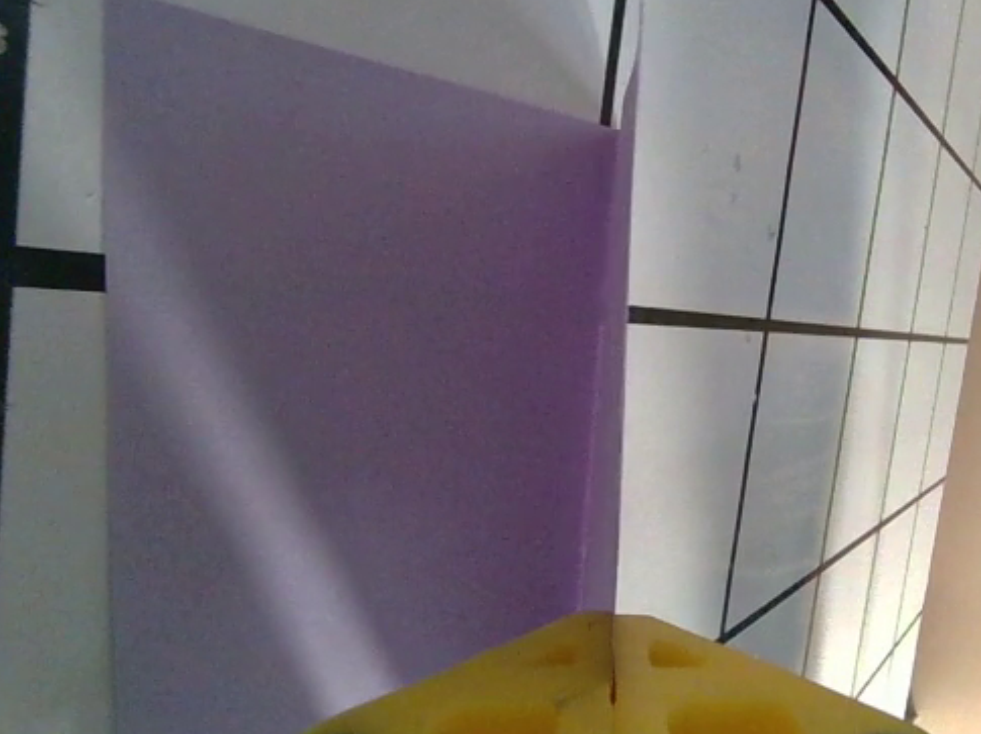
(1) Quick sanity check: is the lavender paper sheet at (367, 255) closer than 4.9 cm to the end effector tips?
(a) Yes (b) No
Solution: (b) No
